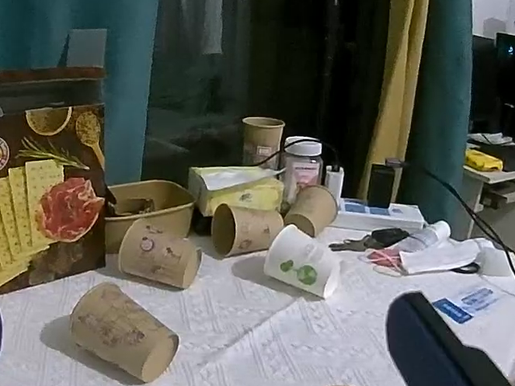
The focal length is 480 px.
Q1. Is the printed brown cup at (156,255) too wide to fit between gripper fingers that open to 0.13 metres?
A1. no

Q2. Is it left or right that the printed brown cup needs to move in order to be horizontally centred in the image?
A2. right

